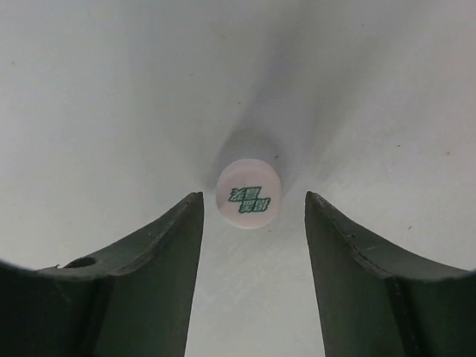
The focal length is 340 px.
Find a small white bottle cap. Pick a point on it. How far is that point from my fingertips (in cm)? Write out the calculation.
Where the fingertips would meet: pixel (253, 199), depth ≈ 14.9 cm
Small white bottle cap: pixel (249, 184), depth ≈ 14.9 cm
Ahead = object depth - fingertip depth = 14.9 - 14.9 = 0.0 cm
Right of the fingertips ≈ -0.2 cm
Down from the fingertips ≈ -0.7 cm
Straight-line distance = sqrt(ahead^2 + right^2 + down^2) = sqrt(0.0^2 + (-0.2)^2 + (-0.7)^2) = 0.7 cm
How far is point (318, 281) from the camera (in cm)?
11.6
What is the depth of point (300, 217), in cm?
16.3
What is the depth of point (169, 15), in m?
0.136
